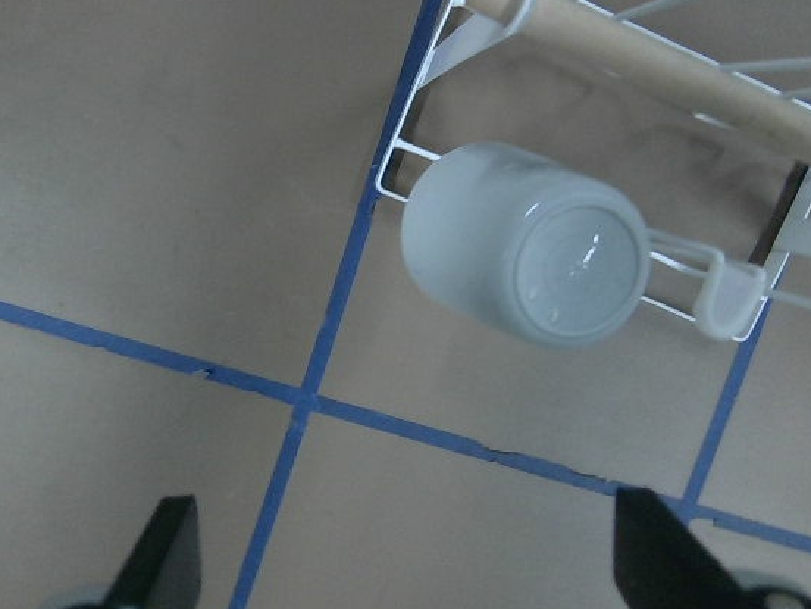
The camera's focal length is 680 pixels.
The pale grey-white IKEA cup at 522,244 sits on which side of the fingers, left or right?
Answer:
Going by the photo, right.
As viewed from the wrist camera, by how much is the pale grey-white IKEA cup at 522,244 above or below the gripper's line? No need to be exact.
Answer:
A correction of 6 cm up.
Along the approach direction, how far is the pale grey-white IKEA cup at 522,244 past the fingertips? No need to be exact.
Answer:
Around 6 cm forward.
